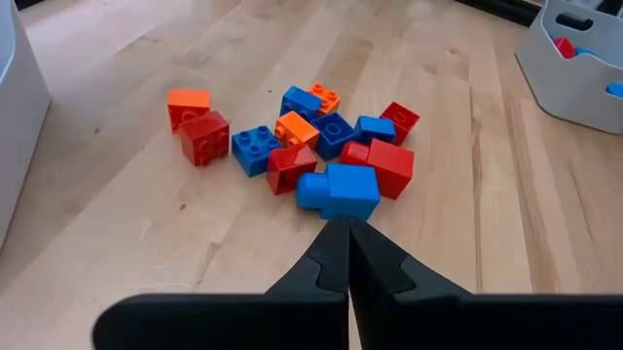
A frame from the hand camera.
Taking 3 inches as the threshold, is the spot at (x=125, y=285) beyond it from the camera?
Yep
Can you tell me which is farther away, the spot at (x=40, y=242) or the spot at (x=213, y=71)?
Checking the spot at (x=40, y=242) against the spot at (x=213, y=71), the farther from the camera turns out to be the spot at (x=213, y=71).
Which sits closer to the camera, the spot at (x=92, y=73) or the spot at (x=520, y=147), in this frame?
The spot at (x=92, y=73) and the spot at (x=520, y=147) differ in depth, and the closer of them is the spot at (x=92, y=73).
